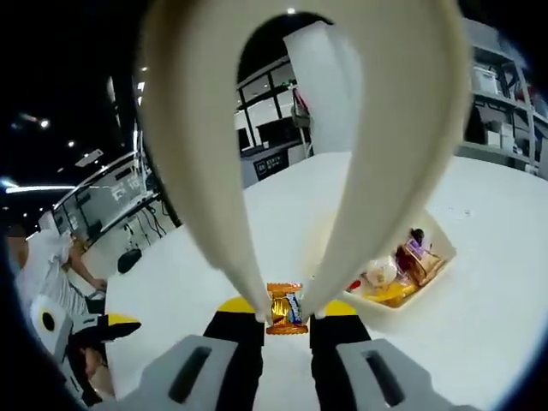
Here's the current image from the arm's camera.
1. which of point (284,76) and the glossy orange-wrapped snack seen at (285,310) does the camera see from farther away
point (284,76)
2. Who is nearer to the camera, point (370,323) or point (257,122)?
point (370,323)
3. I want to know how far point (315,211) is from the camera. Report lengths in m. Just the number.
0.39
4. How far from the camera would you say point (324,143) is? Report lengths in m. Just the number.
2.40
5. camera to point (277,67) distance pls
Report lengths in m. Just the number.
2.68
